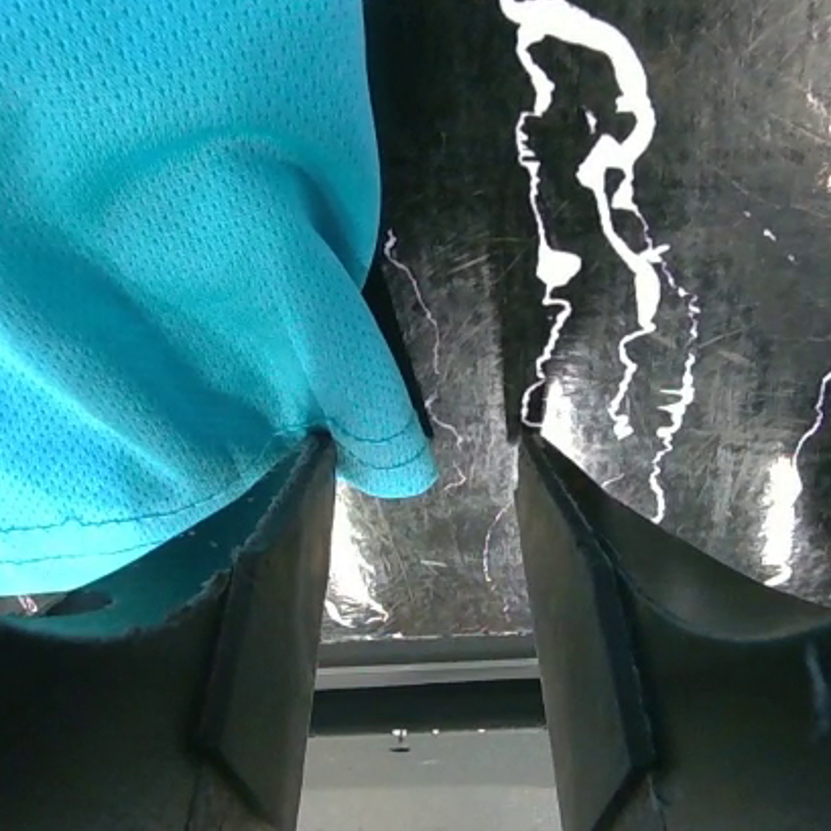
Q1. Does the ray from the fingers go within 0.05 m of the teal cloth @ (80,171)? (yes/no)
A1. No

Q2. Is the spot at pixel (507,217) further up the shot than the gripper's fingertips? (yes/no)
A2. Yes

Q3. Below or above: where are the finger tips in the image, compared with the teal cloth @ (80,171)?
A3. Below

